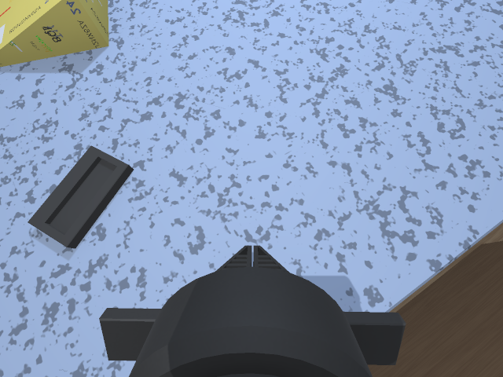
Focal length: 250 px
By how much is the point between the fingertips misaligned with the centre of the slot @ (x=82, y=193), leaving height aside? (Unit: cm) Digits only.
13.5

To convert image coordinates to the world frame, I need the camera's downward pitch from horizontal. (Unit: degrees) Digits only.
70

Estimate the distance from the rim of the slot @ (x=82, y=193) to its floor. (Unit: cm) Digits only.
0.5

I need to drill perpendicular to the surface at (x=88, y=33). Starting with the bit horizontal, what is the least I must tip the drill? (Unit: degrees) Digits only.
0

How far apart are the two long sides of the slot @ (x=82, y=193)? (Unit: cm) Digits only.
1.9

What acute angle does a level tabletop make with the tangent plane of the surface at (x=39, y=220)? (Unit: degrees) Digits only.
0

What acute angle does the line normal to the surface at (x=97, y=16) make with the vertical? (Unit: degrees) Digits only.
90

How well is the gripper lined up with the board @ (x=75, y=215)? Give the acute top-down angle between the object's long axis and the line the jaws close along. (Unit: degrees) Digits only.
63

